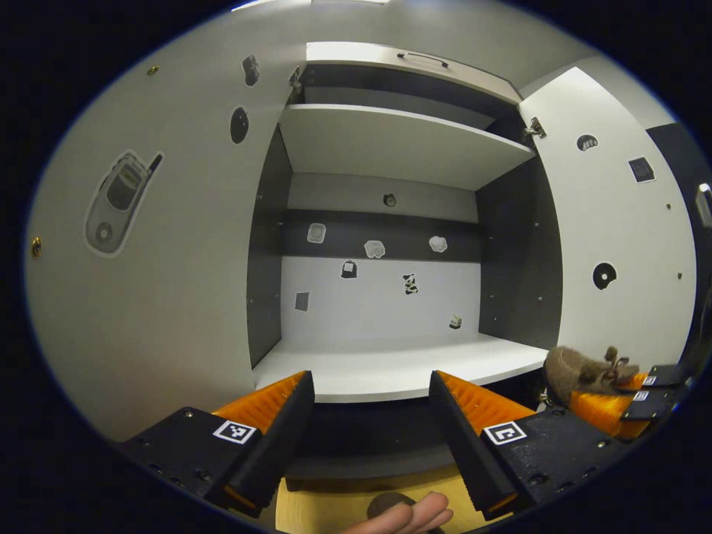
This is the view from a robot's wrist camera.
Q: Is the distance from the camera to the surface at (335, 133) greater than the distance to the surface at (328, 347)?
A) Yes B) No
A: B
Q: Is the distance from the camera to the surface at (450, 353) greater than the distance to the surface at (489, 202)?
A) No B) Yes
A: A
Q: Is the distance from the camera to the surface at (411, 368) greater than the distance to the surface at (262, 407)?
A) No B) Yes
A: B
